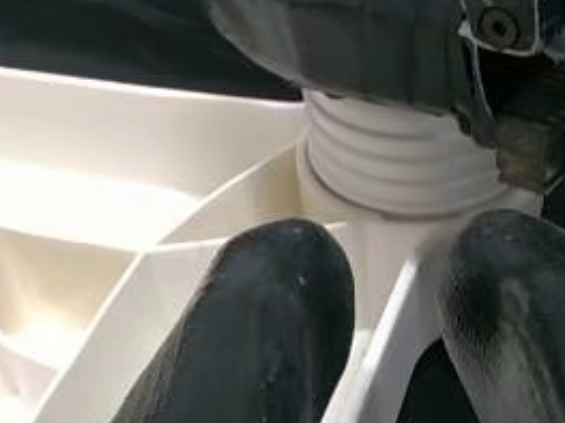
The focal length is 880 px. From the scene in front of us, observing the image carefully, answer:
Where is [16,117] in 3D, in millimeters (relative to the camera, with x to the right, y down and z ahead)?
(-68, -24, 222)

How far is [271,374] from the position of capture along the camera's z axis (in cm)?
6.8

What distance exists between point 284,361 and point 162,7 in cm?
22.1

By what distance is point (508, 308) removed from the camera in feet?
0.250

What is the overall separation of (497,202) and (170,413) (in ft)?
0.417

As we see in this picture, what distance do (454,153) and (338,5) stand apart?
43 mm

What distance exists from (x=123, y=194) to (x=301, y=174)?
0.049 meters

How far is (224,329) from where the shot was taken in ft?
0.237

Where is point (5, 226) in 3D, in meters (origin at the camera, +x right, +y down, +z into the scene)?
(-0.056, 0.003, 0.178)

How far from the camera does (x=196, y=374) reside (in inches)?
2.67

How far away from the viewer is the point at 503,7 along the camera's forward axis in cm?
10.9

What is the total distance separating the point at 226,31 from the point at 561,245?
89 millimetres

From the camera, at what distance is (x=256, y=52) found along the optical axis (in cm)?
15.3

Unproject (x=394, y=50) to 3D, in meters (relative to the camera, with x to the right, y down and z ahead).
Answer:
(0.017, -0.024, 0.129)

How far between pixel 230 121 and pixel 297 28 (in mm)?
62

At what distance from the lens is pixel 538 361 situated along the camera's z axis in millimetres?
68

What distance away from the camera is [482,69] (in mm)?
118

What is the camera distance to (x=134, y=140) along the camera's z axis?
0.213 meters
